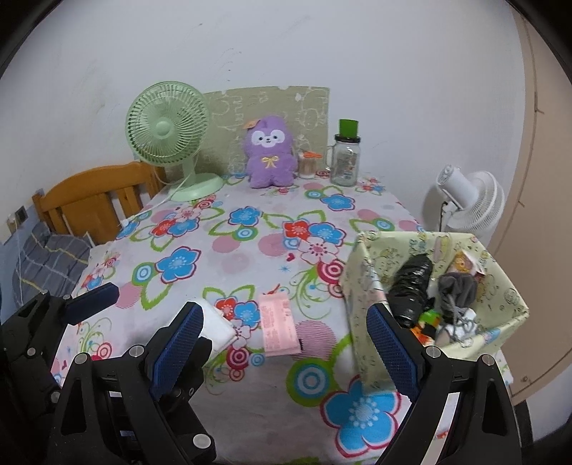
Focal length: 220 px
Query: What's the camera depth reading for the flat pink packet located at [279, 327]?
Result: Roughly 24.3 centimeters from the viewpoint.
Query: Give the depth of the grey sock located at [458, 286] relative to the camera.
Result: It's about 19.1 centimeters away.
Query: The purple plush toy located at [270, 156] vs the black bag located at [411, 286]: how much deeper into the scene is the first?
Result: The purple plush toy located at [270, 156] is farther by 35.2 centimeters.
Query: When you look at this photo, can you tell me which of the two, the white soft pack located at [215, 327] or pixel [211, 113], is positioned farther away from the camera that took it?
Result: pixel [211, 113]
